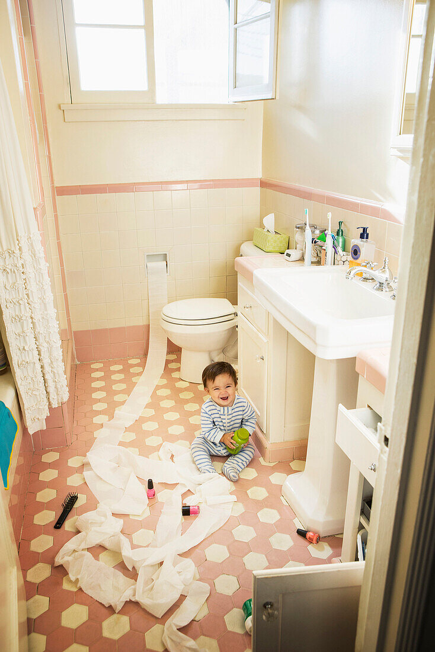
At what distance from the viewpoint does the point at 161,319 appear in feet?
10.7

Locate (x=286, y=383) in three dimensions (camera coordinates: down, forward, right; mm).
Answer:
(258, 2254, 311)

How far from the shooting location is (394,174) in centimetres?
197

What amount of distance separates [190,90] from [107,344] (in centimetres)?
177

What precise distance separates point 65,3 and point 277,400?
2.51 metres

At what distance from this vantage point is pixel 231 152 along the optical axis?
3.34 metres

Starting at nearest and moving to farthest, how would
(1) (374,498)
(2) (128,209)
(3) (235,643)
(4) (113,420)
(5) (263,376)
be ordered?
(1) (374,498), (3) (235,643), (5) (263,376), (4) (113,420), (2) (128,209)

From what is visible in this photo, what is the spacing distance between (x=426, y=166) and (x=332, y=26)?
204cm

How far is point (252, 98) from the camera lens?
107 inches

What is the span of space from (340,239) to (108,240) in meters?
1.64

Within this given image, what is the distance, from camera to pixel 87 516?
2.00m

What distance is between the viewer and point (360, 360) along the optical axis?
4.99ft

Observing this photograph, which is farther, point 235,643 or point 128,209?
point 128,209

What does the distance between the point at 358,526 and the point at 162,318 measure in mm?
1834

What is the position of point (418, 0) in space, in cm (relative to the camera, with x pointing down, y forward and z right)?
(-112, 171, 69)

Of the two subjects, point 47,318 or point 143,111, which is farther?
point 143,111

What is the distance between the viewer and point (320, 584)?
1.06 metres

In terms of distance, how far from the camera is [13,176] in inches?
75.2

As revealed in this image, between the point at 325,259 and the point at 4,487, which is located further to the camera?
the point at 325,259

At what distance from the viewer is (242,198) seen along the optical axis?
3449mm

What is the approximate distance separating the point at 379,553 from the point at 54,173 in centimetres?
295

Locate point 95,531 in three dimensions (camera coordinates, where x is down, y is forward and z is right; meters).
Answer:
(0.79, 1.93, -0.47)

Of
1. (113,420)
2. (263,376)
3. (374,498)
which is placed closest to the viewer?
(374,498)
